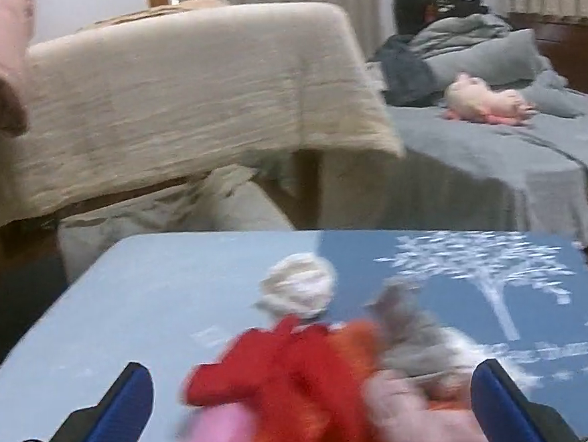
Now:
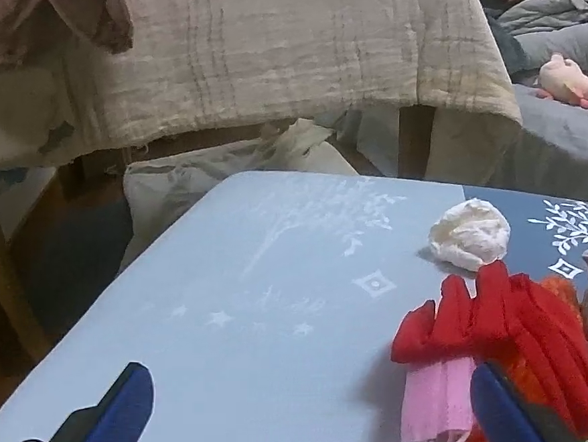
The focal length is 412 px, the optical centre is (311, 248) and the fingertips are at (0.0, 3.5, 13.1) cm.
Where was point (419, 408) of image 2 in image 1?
out of view
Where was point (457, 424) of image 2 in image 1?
out of view
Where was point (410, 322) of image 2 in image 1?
[192, 374]
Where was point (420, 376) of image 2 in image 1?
[207, 416]
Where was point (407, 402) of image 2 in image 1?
[194, 438]
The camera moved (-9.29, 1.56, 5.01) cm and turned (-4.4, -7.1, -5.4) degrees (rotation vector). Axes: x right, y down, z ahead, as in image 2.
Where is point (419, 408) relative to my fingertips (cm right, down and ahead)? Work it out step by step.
Same point in image 1: out of view, so can't triangulate
Estimated depth ≈ 16.3 cm
Right of the camera ≈ 4.6 cm
Down from the camera ≈ 6.9 cm
From the fingertips = (right, down, depth) − fingertips = (4.6, 6.9, 16.3) − (0.0, 3.5, 13.1) = (4.6, 3.4, 3.2) cm
Between the fingers? no
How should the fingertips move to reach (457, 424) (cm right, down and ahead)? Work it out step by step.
Same point in image 1: out of view, so can't triangulate
Estimated depth ≈ 14.7 cm
Right of the camera ≈ 5.8 cm
Down from the camera ≈ 7.1 cm
From the fingertips = (right, down, depth) − fingertips = (5.8, 7.1, 14.7) − (0.0, 3.5, 13.1) = (5.8, 3.6, 1.6) cm
Between the fingers? no
